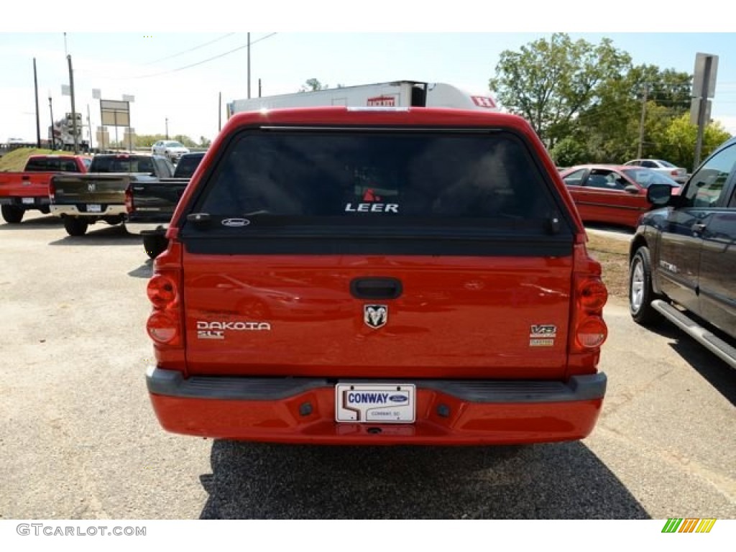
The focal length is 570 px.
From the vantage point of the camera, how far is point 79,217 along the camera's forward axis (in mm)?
12648

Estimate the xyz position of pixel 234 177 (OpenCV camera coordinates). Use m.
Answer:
(-0.64, -0.47, 2.73)

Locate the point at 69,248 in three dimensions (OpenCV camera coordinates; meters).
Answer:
(-5.92, -0.55, 11.32)

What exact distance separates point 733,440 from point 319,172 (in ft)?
10.5

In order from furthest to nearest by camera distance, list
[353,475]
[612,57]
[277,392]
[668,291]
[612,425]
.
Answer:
[612,57], [668,291], [612,425], [353,475], [277,392]

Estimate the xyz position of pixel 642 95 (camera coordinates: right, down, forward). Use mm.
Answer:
(28691, -18865, 59562)

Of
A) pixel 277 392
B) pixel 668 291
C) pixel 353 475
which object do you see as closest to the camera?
pixel 277 392

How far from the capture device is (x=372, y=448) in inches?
136

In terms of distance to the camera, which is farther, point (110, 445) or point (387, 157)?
point (110, 445)

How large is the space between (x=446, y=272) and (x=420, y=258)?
13 centimetres

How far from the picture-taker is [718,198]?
15.8ft

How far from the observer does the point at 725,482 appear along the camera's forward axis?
3.18 m

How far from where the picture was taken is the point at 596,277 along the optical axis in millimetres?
2561

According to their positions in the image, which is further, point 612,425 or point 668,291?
point 668,291

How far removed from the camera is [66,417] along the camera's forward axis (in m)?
3.88

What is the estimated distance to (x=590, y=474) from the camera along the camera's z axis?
10.6ft

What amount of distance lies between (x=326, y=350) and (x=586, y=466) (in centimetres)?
181

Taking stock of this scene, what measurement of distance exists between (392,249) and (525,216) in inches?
26.5

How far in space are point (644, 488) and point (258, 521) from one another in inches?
80.7

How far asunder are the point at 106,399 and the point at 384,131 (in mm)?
2929

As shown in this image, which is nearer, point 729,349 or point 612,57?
point 729,349

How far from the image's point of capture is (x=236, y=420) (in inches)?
100

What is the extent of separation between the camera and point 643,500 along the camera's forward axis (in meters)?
2.97
